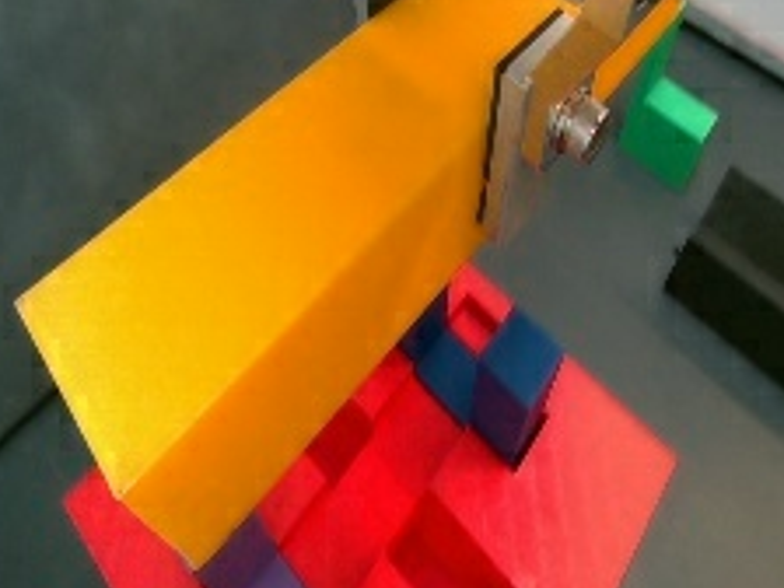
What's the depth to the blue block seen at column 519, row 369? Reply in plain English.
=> Roughly 25.6 centimetres.
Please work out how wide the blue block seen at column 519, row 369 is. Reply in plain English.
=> 3.2 centimetres
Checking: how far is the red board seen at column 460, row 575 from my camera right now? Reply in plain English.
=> I'd estimate 31.0 centimetres.
